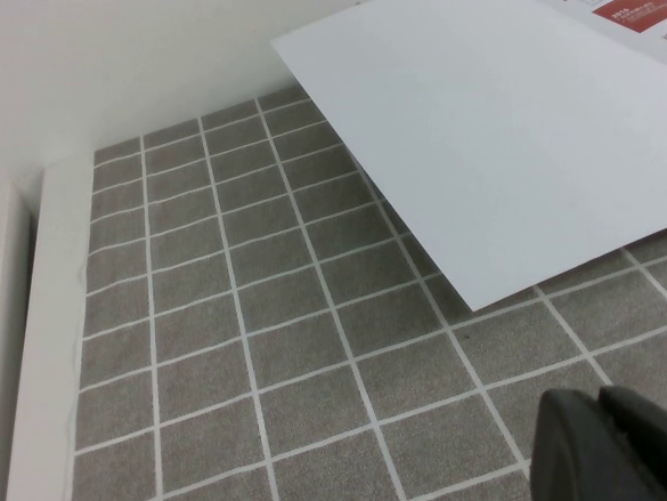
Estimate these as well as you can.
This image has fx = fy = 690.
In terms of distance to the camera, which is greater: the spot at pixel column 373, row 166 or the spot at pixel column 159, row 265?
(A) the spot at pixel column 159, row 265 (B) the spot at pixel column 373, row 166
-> A
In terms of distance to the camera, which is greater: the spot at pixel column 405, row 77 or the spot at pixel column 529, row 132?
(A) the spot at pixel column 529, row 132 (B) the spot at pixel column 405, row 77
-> B
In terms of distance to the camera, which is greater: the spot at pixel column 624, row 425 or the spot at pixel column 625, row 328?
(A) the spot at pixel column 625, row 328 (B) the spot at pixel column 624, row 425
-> A
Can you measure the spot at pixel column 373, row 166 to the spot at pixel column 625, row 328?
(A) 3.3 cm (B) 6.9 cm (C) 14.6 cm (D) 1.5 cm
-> C
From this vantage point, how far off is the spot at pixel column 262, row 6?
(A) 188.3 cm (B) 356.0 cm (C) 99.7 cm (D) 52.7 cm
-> D
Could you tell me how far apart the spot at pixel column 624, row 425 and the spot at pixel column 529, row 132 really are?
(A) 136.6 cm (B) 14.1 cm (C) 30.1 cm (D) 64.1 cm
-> C
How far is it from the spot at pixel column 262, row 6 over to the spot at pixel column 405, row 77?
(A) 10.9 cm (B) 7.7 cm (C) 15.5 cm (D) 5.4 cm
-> C
